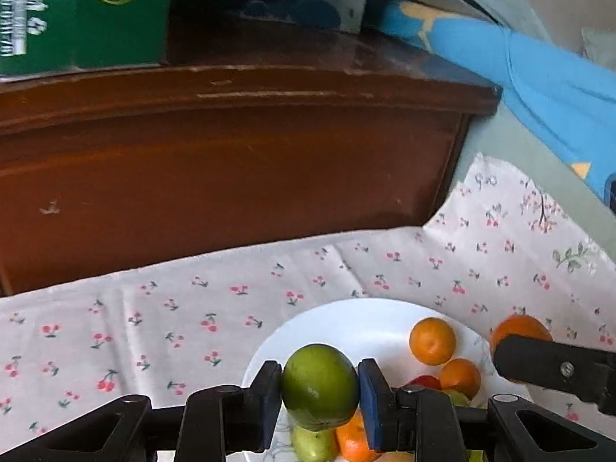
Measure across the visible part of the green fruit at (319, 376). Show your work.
Actual span ≈ 3.1 cm
Edges: (319, 344), (319, 430)
Apparent span = 430 - 344 = 86 px
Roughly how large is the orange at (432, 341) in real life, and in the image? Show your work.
Actual span ≈ 3.5 cm
Edges: (432, 317), (432, 365)
Apparent span = 365 - 317 = 48 px
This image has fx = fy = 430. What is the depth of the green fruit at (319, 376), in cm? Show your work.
Depth = focal length * actual span / apparent span = 430 * 3.1 / 86 = 15.5 cm
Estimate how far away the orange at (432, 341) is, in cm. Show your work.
Depth = focal length * actual span / apparent span = 430 * 3.5 / 48 = 31.4 cm
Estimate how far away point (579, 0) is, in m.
0.79
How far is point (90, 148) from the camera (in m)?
0.26
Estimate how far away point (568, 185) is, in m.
0.33
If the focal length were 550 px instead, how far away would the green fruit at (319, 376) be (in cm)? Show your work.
Depth = focal length * actual span / apparent span = 550 * 3.1 / 86 = 19.8 cm
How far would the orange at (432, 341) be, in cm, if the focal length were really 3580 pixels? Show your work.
Depth = focal length * actual span / apparent span = 3580 * 3.5 / 48 = 261.0 cm
